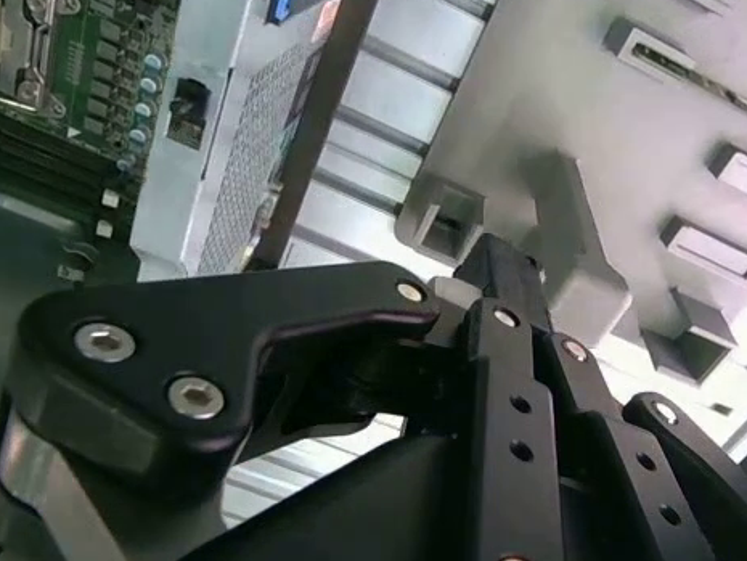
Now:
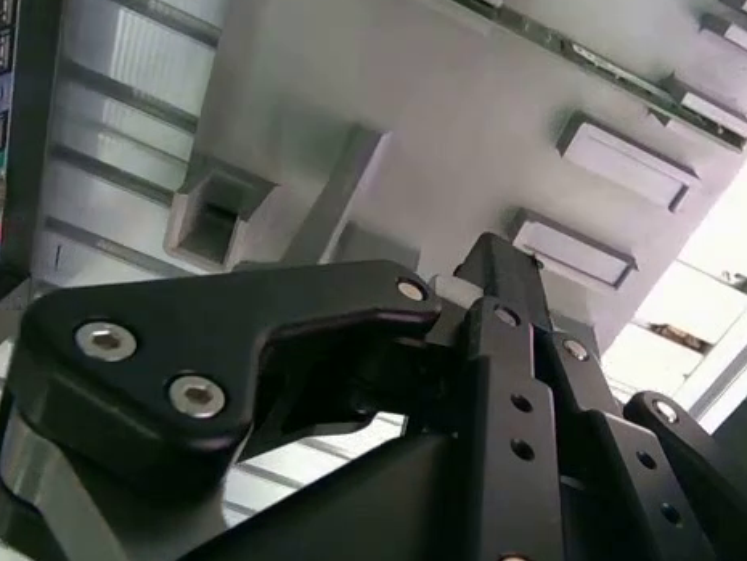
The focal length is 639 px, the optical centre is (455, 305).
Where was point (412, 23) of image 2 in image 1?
[611, 77]
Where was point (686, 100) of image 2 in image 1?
out of view
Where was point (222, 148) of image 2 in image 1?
[448, 169]
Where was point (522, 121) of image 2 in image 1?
[685, 150]
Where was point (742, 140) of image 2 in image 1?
out of view
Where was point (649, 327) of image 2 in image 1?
out of view
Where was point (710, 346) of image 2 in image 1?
out of view
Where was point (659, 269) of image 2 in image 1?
out of view
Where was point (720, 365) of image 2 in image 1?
out of view
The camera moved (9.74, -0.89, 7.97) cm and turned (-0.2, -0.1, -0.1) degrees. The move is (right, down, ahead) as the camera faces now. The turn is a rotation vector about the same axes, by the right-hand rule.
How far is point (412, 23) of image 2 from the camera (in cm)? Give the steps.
Match in image 1: (611, 77)
Lens distortion: small
Corrected for the turn = (611, 77) rotated by (0.2, 0.1, 0.1) degrees = (613, 75)
Parallax in x = 613 - 412 = 201 px
Pixels from centre = 613 - 455 = 158 px
Depth = (focal length × move right - pixels from centre × move ahead) / parallax = (639 × 9.74 - 158 × 7.97) / 201 = (6223.86 - 1259.26) / 201 = 4964.6 / 201 = 24.7 cm
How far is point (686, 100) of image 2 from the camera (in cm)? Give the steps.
Match in image 1: out of view, so can't triangulate
Depth ≈ 23.2 cm
